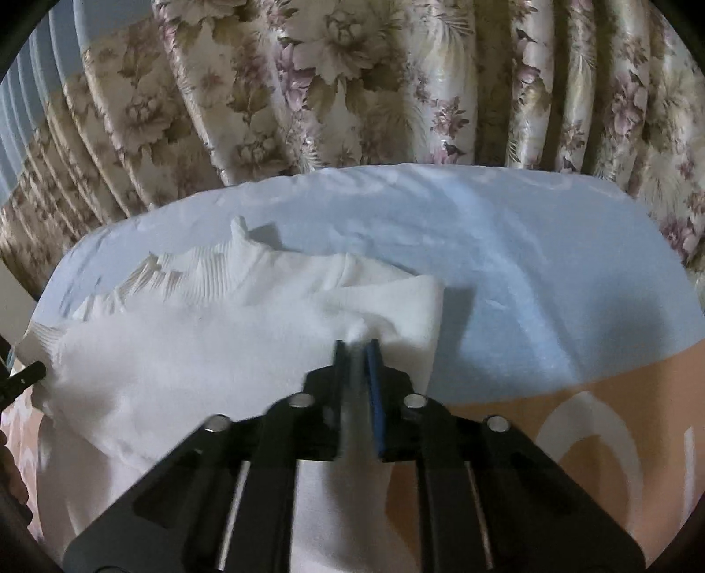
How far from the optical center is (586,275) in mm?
144

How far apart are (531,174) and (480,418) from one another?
9.91 inches

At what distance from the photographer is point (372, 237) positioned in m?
0.203

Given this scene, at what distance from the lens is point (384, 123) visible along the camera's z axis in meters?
0.424

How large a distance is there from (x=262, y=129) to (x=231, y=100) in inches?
3.69

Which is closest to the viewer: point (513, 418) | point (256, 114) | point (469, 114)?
point (513, 418)

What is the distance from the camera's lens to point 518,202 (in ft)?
0.656

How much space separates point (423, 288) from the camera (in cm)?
13.8

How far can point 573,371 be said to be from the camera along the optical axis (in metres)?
0.109

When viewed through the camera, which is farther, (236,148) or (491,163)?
(236,148)

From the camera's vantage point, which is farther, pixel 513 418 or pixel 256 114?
pixel 256 114

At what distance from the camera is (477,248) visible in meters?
0.177

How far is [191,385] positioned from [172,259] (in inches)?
6.11

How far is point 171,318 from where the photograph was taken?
17.0 centimetres

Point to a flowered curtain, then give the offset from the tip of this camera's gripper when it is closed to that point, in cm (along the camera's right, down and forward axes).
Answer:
(353, 88), offset (-0.1, -34.5, 22.5)

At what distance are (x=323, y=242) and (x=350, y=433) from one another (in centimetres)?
14.5

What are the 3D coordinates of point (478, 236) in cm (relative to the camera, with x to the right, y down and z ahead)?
(9.2, -3.4, 18.3)

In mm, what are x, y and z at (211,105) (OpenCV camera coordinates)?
(-261, -327, 372)
